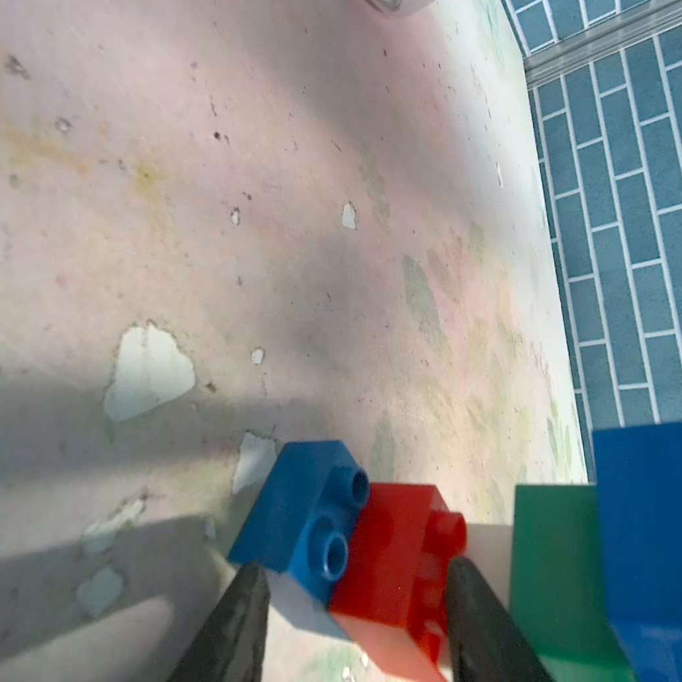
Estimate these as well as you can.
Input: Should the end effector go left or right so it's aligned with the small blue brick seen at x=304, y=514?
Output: left
